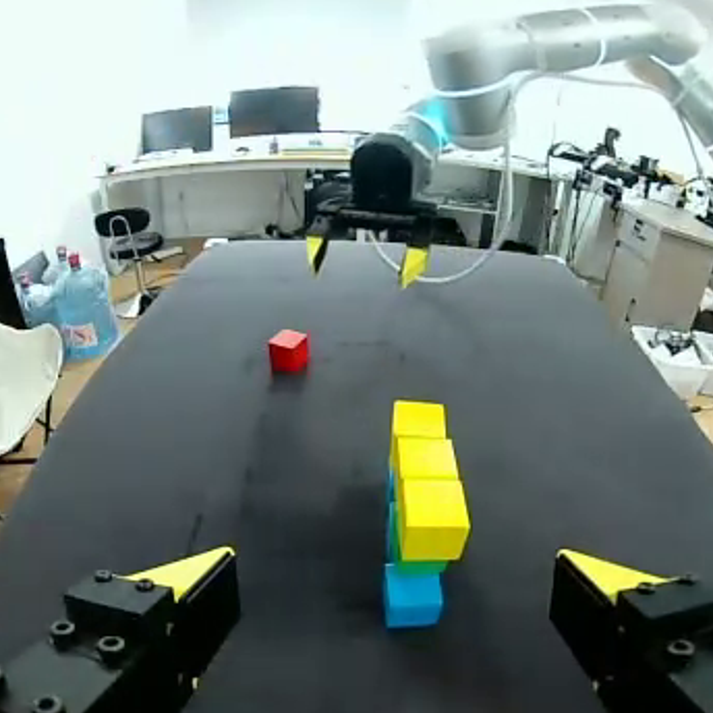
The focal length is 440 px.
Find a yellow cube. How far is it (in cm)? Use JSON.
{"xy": [430, 506], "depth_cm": 20.6}
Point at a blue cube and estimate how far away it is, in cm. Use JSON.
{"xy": [411, 595], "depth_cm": 22.6}
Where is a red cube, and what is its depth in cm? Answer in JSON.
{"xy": [287, 347], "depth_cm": 42.1}
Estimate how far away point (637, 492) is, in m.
0.34
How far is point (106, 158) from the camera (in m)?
2.18
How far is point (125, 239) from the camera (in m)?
1.85
